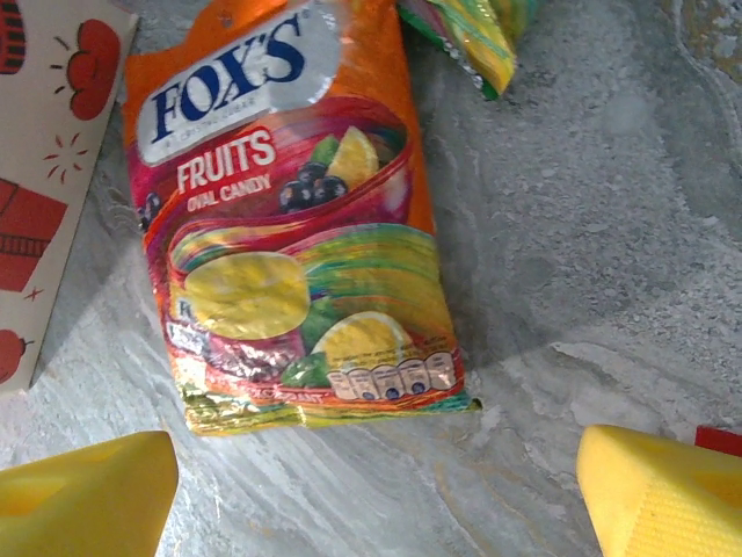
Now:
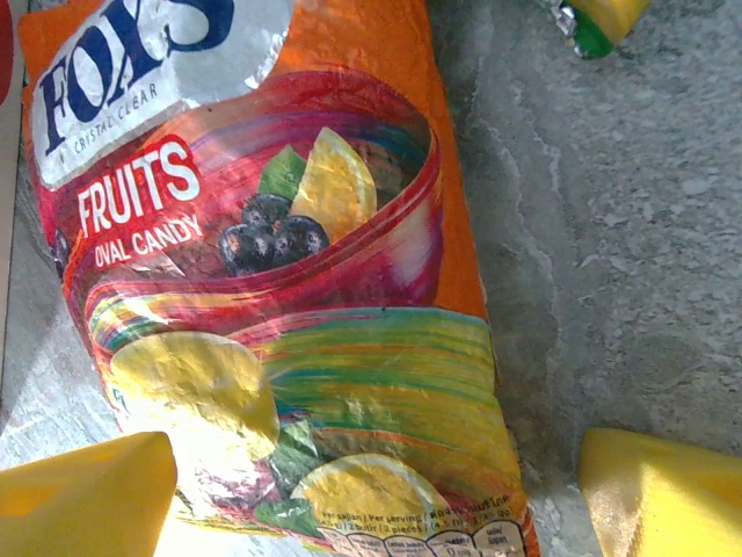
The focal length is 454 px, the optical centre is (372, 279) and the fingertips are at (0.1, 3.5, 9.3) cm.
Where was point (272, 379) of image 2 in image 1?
[307, 273]
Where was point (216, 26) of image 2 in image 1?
[294, 70]
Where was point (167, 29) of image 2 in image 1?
[265, 69]
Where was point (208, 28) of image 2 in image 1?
[290, 70]
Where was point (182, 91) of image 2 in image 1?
[271, 102]
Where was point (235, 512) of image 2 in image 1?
[266, 383]
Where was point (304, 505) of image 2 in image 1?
[320, 356]
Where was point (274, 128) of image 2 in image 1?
[322, 125]
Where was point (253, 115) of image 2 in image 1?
[311, 118]
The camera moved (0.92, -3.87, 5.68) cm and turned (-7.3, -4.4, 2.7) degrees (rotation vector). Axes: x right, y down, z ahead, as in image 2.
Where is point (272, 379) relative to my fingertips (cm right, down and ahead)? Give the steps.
Match in image 1: (307, 273)
Lens distortion: small
Without the rotation = (307, 273) rotated by (7.3, 4.4, -2.7) degrees = (340, 217)
Parallax in y = 217 − 379 = -162 px
Pixels from centre = 217 − 279 = -62 px
Depth = (focal length × move down − pixels from centre × move ahead) / parallax = (454 × (-3.87) − (-62) × 5.68) / (-162) = (-1756.98 − (-352.16)) / (-162) = -1404.82 / (-162) = 8.7 cm
Right of the camera = (x − centre x) × depth / focal length = (272 − 372) × 8.7 / 454 = -1.9 cm
Down from the camera = (y − centre y) × depth / focal length = (379 − 279) × 8.7 / 454 = 1.9 cm
From the fingertips = (right, down, depth) − fingertips = (-1.9, 1.9, 8.7) − (0.1, 3.5, 9.3) = (-2.0, -1.6, -0.6) cm
Between the fingers? maybe
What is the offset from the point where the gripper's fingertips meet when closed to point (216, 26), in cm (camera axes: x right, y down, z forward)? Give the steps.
Match in image 1: (294, 70)
Lens distortion: small
Without the rotation = (294, 70) rotated by (7.3, 4.4, -2.7) degrees = (314, 2)
Parallax in x = 314 − 216 = 98 px
Pixels from centre = 314 − 372 = -58 px
Depth = (focal length × move right − pixels from centre × move ahead) / parallax = (454 × 0.92 − (-58) × 5.68) / 98 = (417.68 − (-329.44)) / 98 = 747.12 / 98 = 7.6 cm
Right of the camera = (x − centre x) × depth / focal length = (216 − 372) × 7.6 / 454 = -2.6 cm
Down from the camera = (y − centre y) × depth / focal length = (26 − 279) × 7.6 / 454 = -4.2 cm
From the fingertips = (right, down, depth) − fingertips = (-2.6, -4.2, 7.6) − (0.1, 3.5, 9.3) = (-2.7, -7.7, -1.7) cm
Between the fingers? no
